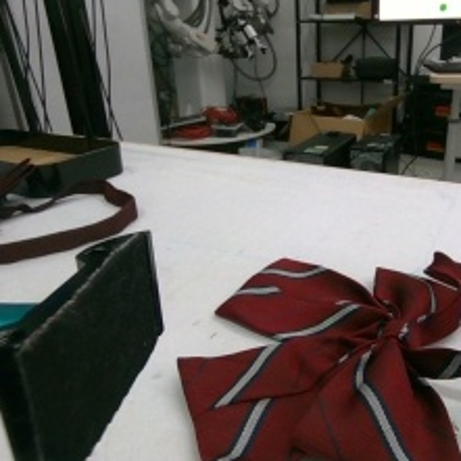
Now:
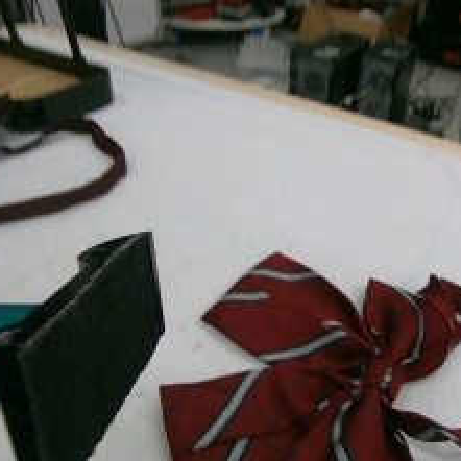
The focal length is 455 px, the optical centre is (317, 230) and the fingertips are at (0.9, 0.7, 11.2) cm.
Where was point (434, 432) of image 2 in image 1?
[460, 361]
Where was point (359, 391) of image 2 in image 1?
[378, 343]
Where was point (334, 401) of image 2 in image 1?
[354, 354]
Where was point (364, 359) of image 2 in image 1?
[379, 324]
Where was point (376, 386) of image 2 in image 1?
[394, 338]
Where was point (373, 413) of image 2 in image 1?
[394, 358]
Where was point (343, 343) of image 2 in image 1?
[357, 314]
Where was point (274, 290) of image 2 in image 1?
[285, 285]
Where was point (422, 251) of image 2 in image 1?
[425, 249]
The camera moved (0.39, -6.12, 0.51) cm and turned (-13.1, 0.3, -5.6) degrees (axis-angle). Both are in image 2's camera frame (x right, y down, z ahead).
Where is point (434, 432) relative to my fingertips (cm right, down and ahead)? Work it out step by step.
Same point in image 1: (460, 361)
Lens distortion: small
Corrected for the turn = (460, 361) rotated by (13.1, -0.3, 5.6) degrees = (444, 266)
Parallax in y = 266 − 432 = -166 px
Pixels from centre = 266 − 230 = 36 px
Depth = (focal length × move down − pixels from centre × move ahead) / parallax = (455 × (-6.12) − 36 × 0.51) / (-166) = (-2784.6 − 18.36) / (-166) = -2802.96 / (-166) = 16.9 cm
Right of the camera = (x − centre x) × depth / focal length = (434 − 317) × 16.9 / 455 = 4.3 cm
Down from the camera = (y − centre y) × depth / focal length = (432 − 230) × 16.9 / 455 = 7.5 cm
Offset = (right, down, depth) − fingertips = (4.3, 7.5, 16.9) − (0.9, 0.7, 11.2) = (3.4, 6.8, 5.7) cm
Would closing now pinch that exact spot? no
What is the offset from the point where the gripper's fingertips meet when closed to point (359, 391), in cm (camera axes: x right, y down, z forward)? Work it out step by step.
Same point in image 1: (378, 343)
Lens distortion: small
Corrected for the turn = (378, 343) rotated by (13.1, -0.3, 5.6) degrees = (368, 242)
Parallax in y = 242 − 391 = -149 px
Pixels from centre = 242 − 230 = 12 px
Depth = (focal length × move down − pixels from centre × move ahead) / parallax = (455 × (-6.12) − 12 × 0.51) / (-149) = (-2784.6 − 6.12) / (-149) = -2790.72 / (-149) = 18.7 cm
Right of the camera = (x − centre x) × depth / focal length = (359 − 317) × 18.7 / 455 = 1.7 cm
Down from the camera = (y − centre y) × depth / focal length = (391 − 230) × 18.7 / 455 = 6.6 cm
Offset = (right, down, depth) − fingertips = (1.7, 6.6, 18.7) − (0.9, 0.7, 11.2) = (0.8, 5.9, 7.5) cm
Would closing now pinch that exact spot? no
